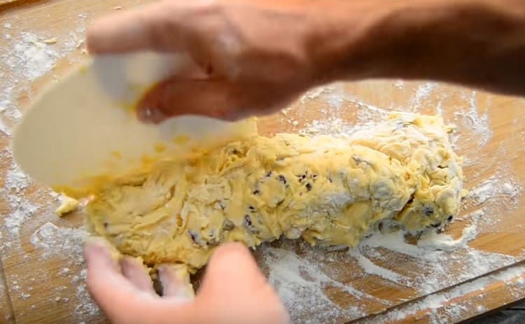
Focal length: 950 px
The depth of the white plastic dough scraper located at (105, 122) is 67.0 centimetres.
